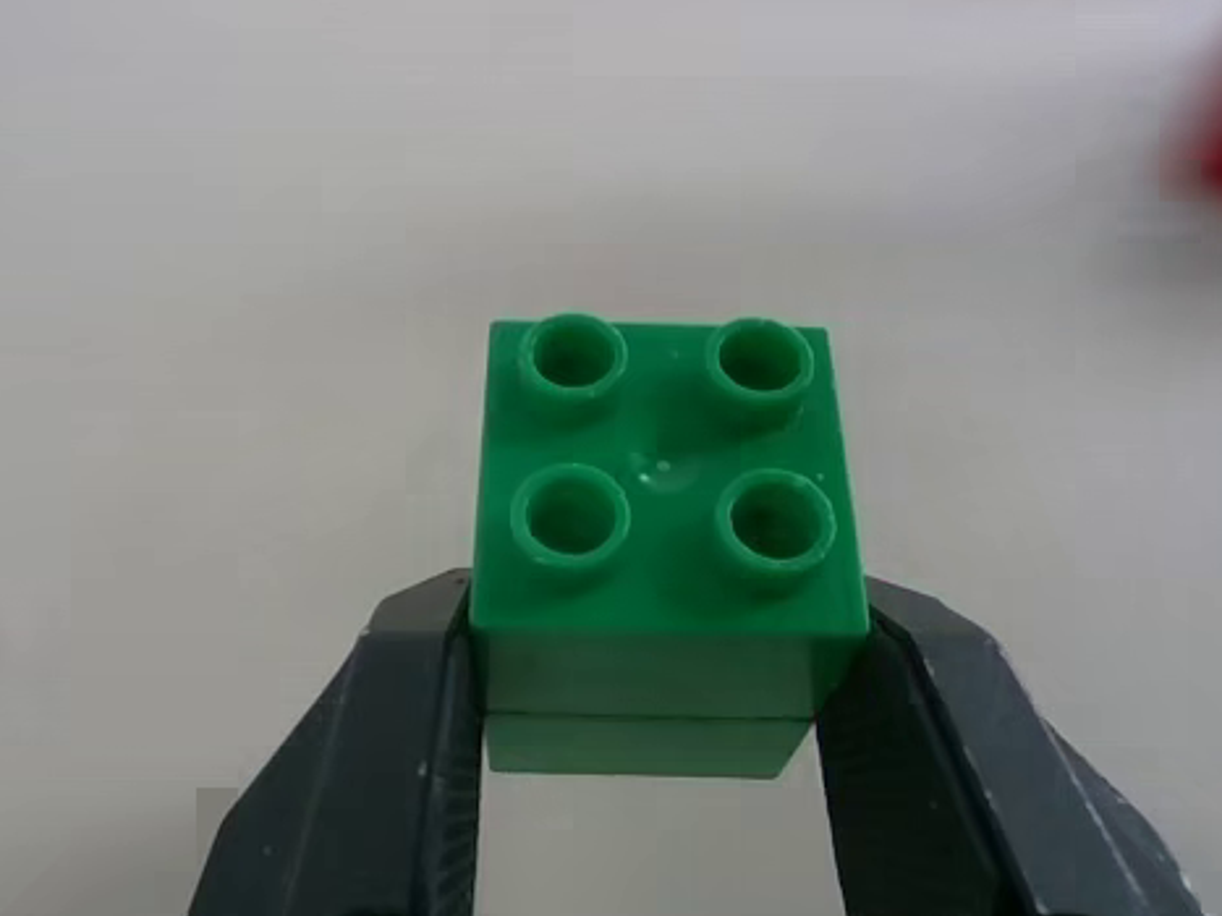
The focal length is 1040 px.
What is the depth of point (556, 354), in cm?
9.5
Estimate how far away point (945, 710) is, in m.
0.07
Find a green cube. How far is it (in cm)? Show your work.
Location: (668, 613)
Edges: (478, 541), (857, 549)
Span in pixels = sqrt((857 - 478)^2 + (549 - 541)^2) = 379 px
True span: about 3.1 cm
Depth = focal length * true span / span in pixels = 1040 * 3.1 / 379 = 8.5 cm
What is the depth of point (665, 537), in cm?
8.6
